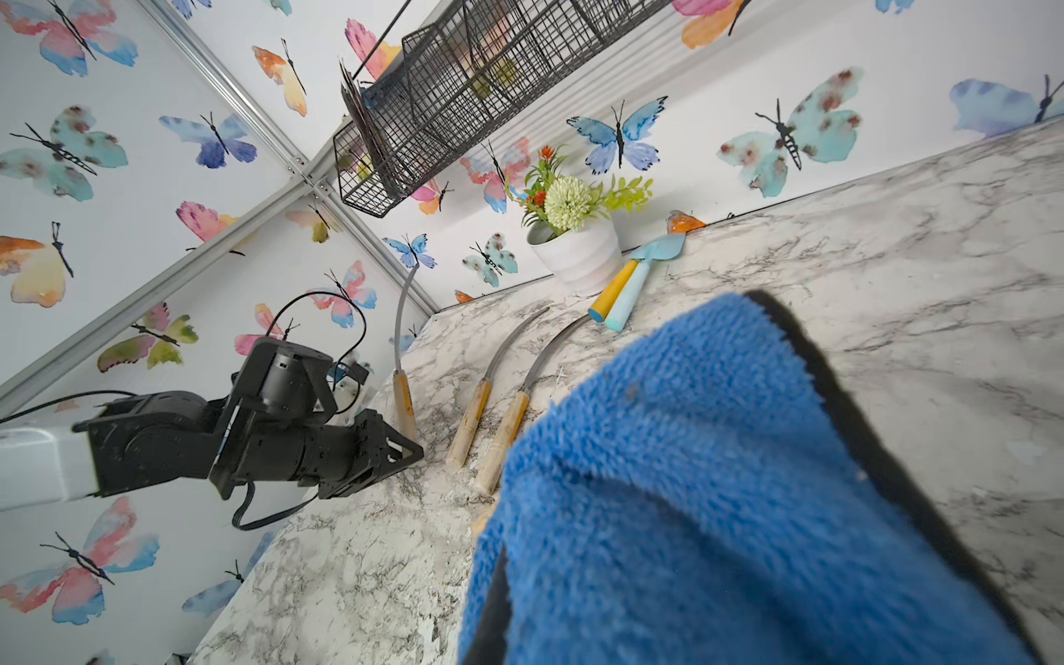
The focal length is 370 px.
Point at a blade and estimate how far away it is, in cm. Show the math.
Position in the image: (489, 372)
Opposite edges: (484, 375), (538, 310)
Size in pixels = sqrt((538 - 484)^2 + (375 - 310)^2) = 85 px
Actual size: about 13.8 cm
Depth = focal length * actual size / size in pixels = 370 * 13.8 / 85 = 60.1 cm
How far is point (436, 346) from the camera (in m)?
0.797
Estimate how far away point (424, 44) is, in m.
0.496
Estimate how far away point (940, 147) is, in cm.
39.1
